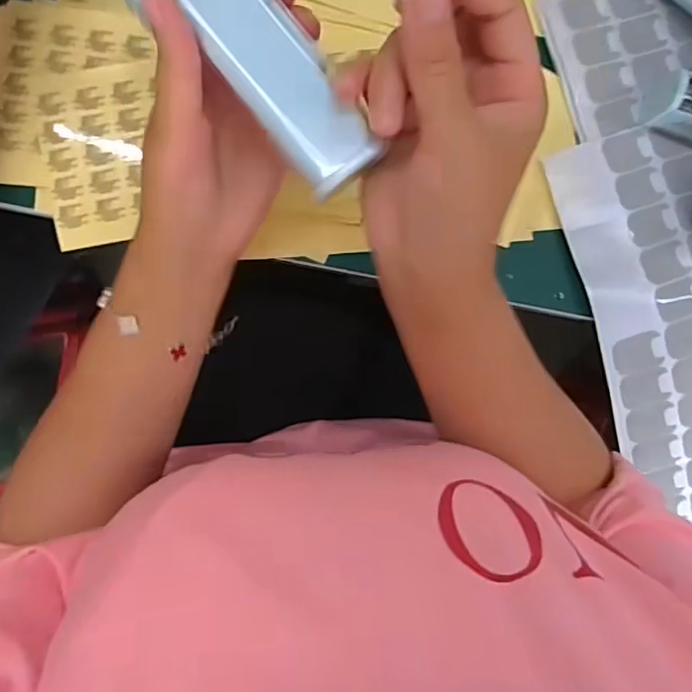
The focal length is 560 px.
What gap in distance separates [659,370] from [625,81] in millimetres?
198

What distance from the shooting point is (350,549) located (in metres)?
0.246

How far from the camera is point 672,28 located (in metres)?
0.371

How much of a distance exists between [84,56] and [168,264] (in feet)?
0.529

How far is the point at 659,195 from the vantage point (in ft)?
1.238

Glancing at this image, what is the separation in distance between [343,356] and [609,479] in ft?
0.653

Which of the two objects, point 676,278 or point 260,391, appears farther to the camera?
point 260,391

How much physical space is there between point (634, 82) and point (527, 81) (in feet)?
0.740

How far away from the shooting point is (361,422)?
439mm

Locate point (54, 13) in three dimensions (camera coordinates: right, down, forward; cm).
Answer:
(-17.8, -20.6, 30.8)

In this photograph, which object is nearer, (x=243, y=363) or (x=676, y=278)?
(x=676, y=278)

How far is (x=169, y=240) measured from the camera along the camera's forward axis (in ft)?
0.830

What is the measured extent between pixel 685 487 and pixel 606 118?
0.881 ft

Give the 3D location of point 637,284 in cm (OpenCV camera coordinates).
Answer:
(19.2, -4.6, 37.6)

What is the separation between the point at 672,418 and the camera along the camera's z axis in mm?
405

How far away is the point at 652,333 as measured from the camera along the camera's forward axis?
384 millimetres

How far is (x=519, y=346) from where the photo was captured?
0.914 feet

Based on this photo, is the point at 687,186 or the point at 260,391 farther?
the point at 260,391

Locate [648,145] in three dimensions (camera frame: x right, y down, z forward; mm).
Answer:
(207, -142, 374)

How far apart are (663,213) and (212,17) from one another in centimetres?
32.1

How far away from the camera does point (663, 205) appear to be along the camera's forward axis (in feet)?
1.241
